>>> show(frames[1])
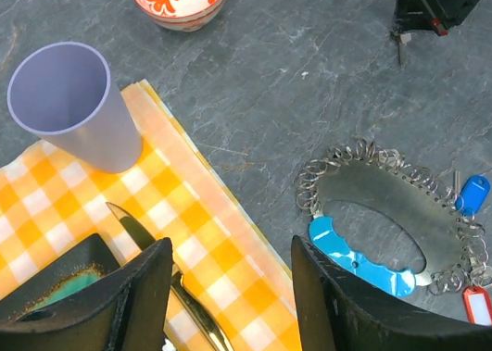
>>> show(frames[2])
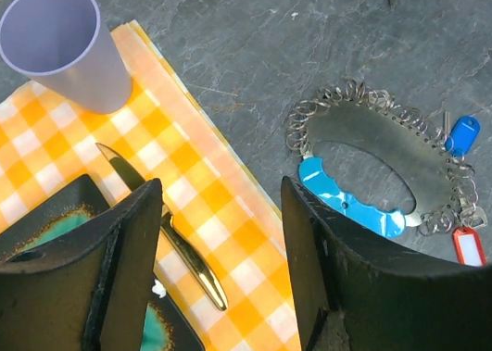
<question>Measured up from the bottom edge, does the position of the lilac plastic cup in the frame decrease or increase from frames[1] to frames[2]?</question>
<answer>Increase</answer>
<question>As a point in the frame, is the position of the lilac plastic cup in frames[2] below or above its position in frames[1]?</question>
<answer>Above</answer>
